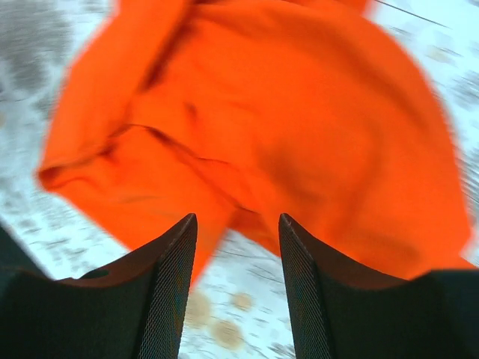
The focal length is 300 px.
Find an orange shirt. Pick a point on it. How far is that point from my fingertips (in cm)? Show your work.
Where the fingertips would meet: pixel (237, 220), depth ≈ 14.9 cm
Orange shirt: pixel (262, 134), depth ≈ 23.2 cm
Forward = object depth - fingertip depth = 23.2 - 14.9 = 8.3 cm
Right of the fingertips ≈ 1.9 cm
Down from the fingertips ≈ -5.7 cm
Total distance = √(forward² + right² + down²) = √(8.3² + 1.9² + (-5.7)²) = 10.2 cm
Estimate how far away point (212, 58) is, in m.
0.243
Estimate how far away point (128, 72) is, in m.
0.235
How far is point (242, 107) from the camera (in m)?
0.237
